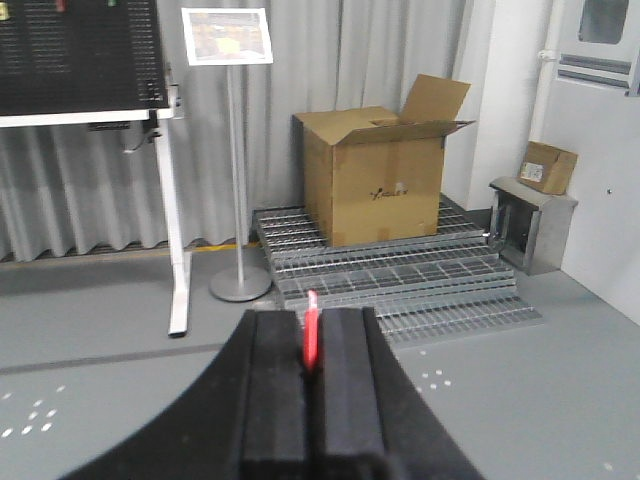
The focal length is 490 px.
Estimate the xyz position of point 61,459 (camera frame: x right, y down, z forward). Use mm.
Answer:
(-662, 649, 1329)

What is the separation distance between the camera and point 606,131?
1.977 metres

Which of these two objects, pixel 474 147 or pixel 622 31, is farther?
pixel 474 147

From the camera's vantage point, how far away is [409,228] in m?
2.084

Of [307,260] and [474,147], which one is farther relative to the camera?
[474,147]

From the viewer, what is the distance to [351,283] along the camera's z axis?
1919 millimetres

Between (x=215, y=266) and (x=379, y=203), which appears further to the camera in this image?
(x=215, y=266)

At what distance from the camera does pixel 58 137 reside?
83.84 inches

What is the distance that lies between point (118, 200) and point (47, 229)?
33.9cm

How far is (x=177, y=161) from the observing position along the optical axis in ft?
7.599

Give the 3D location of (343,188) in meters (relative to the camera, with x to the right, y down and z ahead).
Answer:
(0.136, -0.114, 1.935)

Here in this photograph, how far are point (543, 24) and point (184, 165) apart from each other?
1.811m

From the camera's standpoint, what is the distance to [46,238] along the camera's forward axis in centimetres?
232.2

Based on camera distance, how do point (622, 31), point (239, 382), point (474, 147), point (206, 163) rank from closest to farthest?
point (239, 382), point (622, 31), point (206, 163), point (474, 147)

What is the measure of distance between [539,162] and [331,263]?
3.421 feet

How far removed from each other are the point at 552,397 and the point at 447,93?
1.205 m

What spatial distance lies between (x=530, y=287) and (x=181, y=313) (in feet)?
4.830

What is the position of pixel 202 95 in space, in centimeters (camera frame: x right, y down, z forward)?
(-47.8, -54.9, 222.4)

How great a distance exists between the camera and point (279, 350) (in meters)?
0.098

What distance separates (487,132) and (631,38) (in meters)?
0.778

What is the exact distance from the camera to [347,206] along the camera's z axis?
196.9cm

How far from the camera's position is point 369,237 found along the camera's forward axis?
6.717 ft

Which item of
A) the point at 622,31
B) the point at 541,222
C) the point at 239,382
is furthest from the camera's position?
the point at 541,222
